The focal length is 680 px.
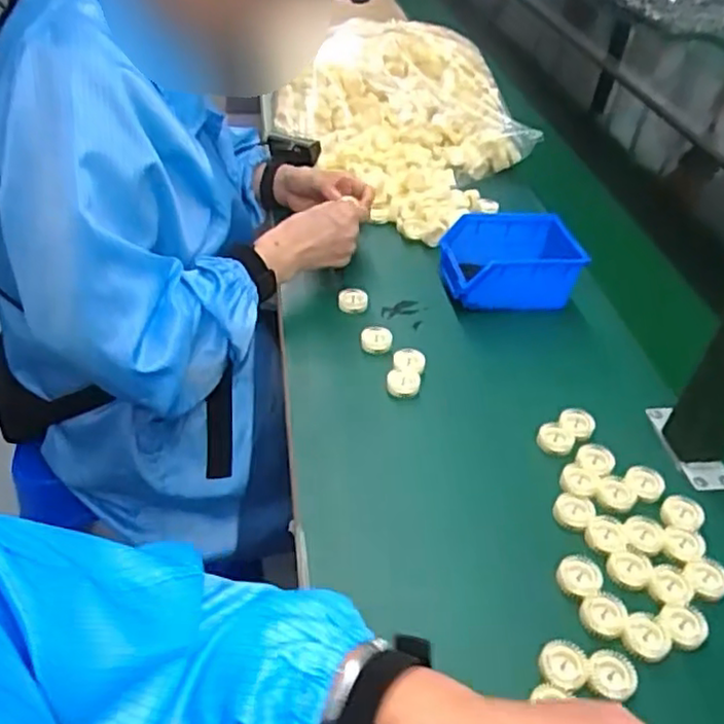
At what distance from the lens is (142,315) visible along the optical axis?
60.9 centimetres

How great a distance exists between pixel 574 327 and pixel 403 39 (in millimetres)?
650

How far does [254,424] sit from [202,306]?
253 millimetres

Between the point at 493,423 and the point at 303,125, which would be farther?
the point at 303,125

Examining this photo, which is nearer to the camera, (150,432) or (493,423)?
(493,423)

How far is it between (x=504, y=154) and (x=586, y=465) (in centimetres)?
59.4

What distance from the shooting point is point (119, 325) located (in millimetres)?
612

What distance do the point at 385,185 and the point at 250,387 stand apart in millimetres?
325

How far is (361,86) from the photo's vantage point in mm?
1058

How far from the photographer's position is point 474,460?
2.000 feet

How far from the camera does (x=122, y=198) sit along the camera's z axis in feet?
1.99

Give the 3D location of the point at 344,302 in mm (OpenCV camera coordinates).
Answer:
(-20, -66, 758)

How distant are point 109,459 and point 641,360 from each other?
63.7 cm

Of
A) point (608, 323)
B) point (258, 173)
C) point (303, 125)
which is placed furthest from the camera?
point (303, 125)

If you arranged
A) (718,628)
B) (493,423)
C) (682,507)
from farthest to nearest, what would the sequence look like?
(493,423)
(682,507)
(718,628)

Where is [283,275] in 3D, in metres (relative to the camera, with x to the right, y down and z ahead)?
(-0.081, -0.090, 0.704)

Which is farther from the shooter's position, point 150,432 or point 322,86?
point 322,86

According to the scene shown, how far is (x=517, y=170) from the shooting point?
107.8 cm

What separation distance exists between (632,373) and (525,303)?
0.453 ft

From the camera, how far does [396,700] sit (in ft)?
1.04

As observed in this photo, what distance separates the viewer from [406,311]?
2.511 ft

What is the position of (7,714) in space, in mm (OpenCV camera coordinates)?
(-132, 131, 254)

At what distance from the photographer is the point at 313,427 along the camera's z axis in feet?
2.24
